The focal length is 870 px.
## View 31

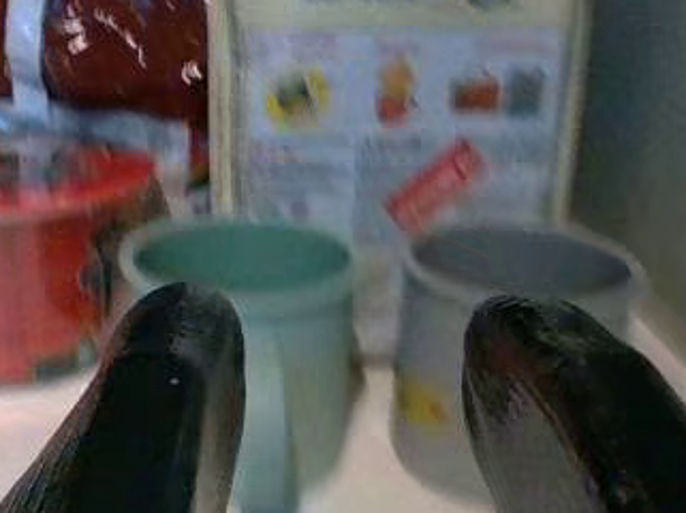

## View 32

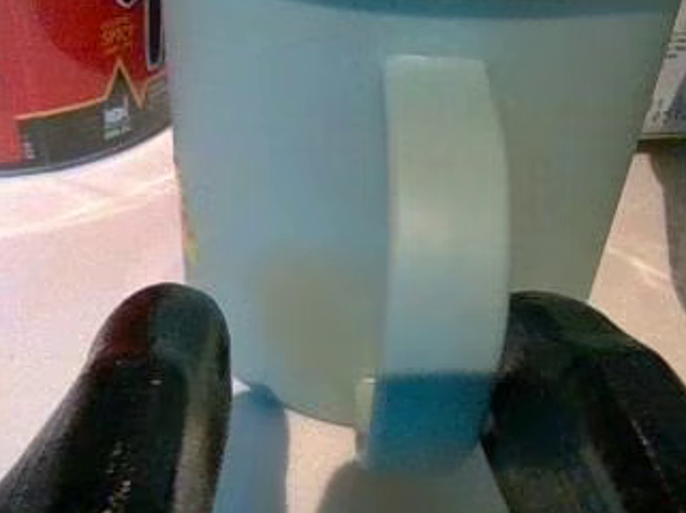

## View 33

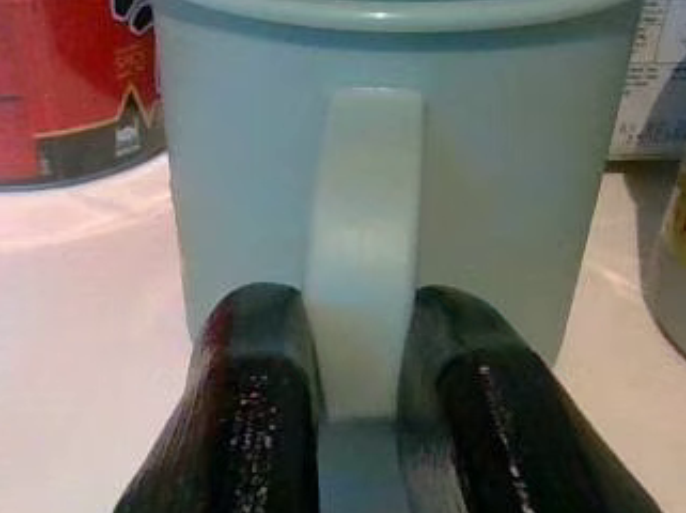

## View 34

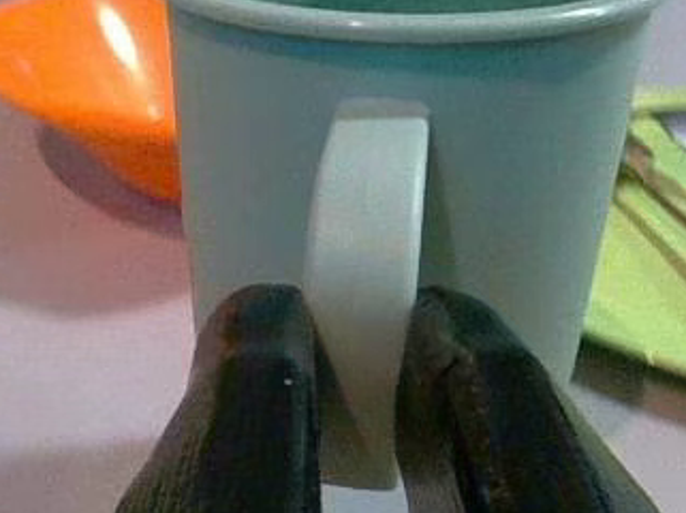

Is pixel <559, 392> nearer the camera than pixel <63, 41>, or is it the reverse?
pixel <559, 392>

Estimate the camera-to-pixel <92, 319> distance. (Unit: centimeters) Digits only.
25.2

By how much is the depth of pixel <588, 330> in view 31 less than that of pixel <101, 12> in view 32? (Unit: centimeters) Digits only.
10.1

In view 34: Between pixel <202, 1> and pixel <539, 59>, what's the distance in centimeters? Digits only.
4.8

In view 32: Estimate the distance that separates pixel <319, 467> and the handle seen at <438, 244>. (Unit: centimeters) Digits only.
6.6

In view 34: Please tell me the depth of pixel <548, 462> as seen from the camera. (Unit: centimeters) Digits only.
6.6

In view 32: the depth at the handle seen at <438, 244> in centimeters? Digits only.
7.8

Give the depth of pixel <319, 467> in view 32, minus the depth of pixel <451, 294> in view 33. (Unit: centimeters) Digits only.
3.6

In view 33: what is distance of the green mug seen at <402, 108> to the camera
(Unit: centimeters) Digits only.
10.8

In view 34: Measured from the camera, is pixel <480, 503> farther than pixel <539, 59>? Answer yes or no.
no

